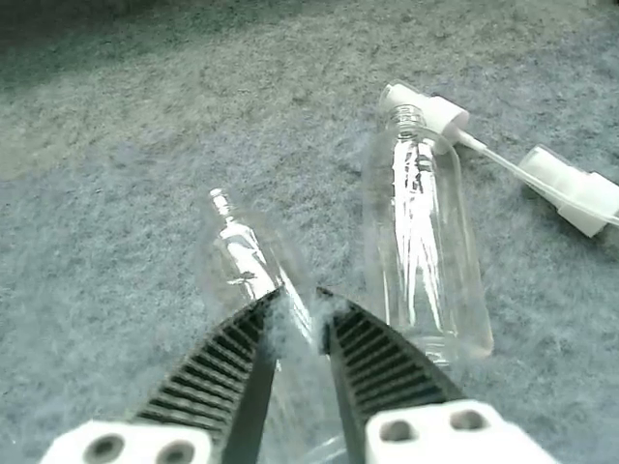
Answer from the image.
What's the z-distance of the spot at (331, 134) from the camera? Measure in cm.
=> 23.2cm
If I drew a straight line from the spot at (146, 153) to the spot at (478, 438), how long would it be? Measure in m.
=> 0.218m
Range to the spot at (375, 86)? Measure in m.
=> 0.246m
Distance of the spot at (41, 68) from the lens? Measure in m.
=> 0.287m
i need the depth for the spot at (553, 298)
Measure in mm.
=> 177mm
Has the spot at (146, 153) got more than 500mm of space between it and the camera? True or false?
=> false
